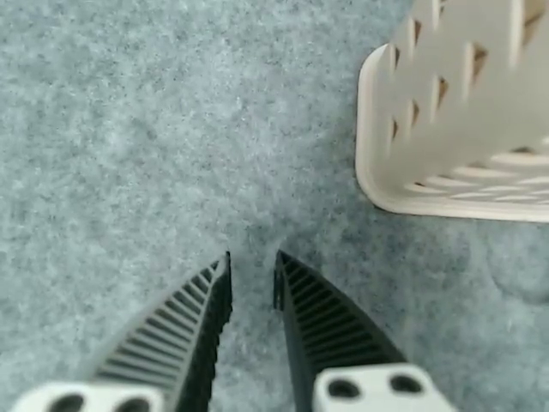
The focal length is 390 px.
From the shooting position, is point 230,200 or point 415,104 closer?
point 415,104

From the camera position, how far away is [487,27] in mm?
71

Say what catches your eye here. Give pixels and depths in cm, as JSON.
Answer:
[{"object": "basket", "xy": [455, 112], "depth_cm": 8.3}]

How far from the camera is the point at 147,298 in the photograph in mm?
141

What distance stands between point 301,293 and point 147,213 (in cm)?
6.9

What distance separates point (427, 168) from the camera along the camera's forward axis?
0.100m

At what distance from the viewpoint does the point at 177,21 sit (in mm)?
149

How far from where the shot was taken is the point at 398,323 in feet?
0.467

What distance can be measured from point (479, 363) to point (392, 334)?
0.109 feet

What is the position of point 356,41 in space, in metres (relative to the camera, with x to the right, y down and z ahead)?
(0.032, -0.064, 0.149)

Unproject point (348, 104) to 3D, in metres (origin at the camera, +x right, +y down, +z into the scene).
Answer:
(0.029, -0.040, 0.148)

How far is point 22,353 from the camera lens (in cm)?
14.0

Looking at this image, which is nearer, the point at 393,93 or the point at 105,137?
the point at 393,93

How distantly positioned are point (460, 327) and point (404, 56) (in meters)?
0.097

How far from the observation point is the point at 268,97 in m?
0.147

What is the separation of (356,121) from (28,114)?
0.123m

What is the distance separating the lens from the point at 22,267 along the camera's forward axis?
142 mm

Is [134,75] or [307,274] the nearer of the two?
[307,274]
